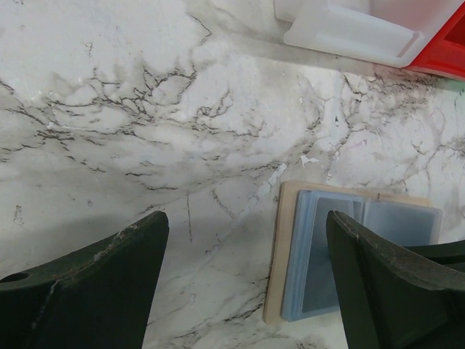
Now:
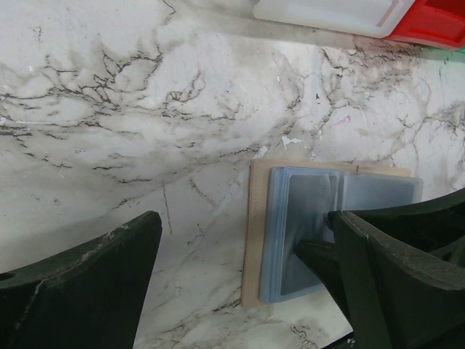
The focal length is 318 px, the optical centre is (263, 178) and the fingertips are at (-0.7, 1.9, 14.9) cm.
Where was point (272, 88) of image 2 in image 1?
[295, 109]
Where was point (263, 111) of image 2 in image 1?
[284, 130]
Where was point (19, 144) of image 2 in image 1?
[62, 147]
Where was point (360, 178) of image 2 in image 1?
[381, 205]
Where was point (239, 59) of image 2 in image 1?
[266, 80]
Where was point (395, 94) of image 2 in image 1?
[410, 122]
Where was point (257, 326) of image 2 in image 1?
[265, 340]
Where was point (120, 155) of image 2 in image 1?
[150, 163]
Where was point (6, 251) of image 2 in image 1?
[40, 246]
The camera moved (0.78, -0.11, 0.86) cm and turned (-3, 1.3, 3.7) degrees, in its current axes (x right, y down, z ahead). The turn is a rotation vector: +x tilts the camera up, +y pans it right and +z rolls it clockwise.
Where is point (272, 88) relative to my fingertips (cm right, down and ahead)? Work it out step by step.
Match in image 1: (295, 109)
Lens distortion: small
Without the rotation = (295, 109) rotated by (3, -1.3, -3.7) degrees = (283, 90)
Disparity in x = 283 - 272 = 11 px
Pixels from centre = 283 - 263 = 20 px
Depth = (focal length * move right - pixels from centre * move ahead) / disparity = (318 * 0.78 - 20 * 0.86) / 11 = (248.04 - 17.2) / 11 = 230.84 / 11 = 21.0 cm
Right of the camera = (x - centre x) * depth / focal length = (272 - 263) * 21.0 / 318 = 0.6 cm
Down from the camera = (y - centre y) * depth / focal length = (88 - 178) * 21.0 / 318 = -5.9 cm
From the fingertips = (right, down, depth) - fingertips = (0.6, -5.9, 21.0) - (-0.7, 1.9, 14.9) = (1.3, -7.8, 6.1) cm
Between the fingers? no
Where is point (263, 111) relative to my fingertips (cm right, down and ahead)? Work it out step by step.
Match in image 1: (284, 130)
Lens distortion: small, but the point shifts too little to triangulate reliably
Depth: about 21.7 cm
Right of the camera = (x - centre x) * depth / focal length = (263 - 263) * 21.7 / 318 = 0.0 cm
Down from the camera = (y - centre y) * depth / focal length = (111 - 178) * 21.7 / 318 = -4.6 cm
From the fingertips = (right, down, depth) - fingertips = (0.0, -4.6, 21.7) - (-0.7, 1.9, 14.9) = (0.7, -6.5, 6.8) cm
Between the fingers? no
